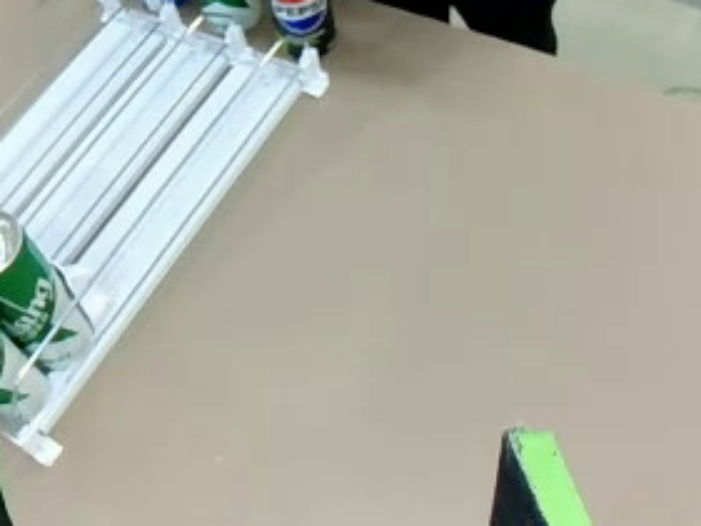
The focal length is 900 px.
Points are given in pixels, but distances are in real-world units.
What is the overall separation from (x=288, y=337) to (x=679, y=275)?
0.278 meters

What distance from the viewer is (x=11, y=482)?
23.31 inches

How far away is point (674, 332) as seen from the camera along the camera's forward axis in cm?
59.4

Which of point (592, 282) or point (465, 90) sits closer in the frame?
point (592, 282)

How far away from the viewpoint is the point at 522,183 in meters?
0.669

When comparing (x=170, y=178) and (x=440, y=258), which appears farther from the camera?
(x=170, y=178)

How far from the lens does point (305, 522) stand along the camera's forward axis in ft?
1.840

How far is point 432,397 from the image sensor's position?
0.594 m

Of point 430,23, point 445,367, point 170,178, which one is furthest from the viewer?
point 430,23

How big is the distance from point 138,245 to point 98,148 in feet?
0.360

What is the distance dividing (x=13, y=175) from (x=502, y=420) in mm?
443

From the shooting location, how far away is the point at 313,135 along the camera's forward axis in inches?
28.18

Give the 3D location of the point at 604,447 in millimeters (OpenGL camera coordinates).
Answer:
(163, -120, -561)

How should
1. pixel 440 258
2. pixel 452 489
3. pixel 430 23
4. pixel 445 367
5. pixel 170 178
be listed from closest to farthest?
pixel 452 489 < pixel 445 367 < pixel 440 258 < pixel 170 178 < pixel 430 23

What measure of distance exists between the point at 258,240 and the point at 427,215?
12.6 cm

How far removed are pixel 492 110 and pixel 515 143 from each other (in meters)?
0.036

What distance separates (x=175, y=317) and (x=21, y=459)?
0.497ft

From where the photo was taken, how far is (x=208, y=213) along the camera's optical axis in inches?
27.05

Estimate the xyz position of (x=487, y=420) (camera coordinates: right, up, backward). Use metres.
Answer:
(0.089, -0.102, -0.581)

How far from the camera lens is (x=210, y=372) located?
2.037 ft

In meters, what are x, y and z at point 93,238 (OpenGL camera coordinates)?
(-0.198, 0.018, -0.684)

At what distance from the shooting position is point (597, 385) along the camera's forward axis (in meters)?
0.584

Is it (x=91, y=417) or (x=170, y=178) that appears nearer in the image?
(x=91, y=417)
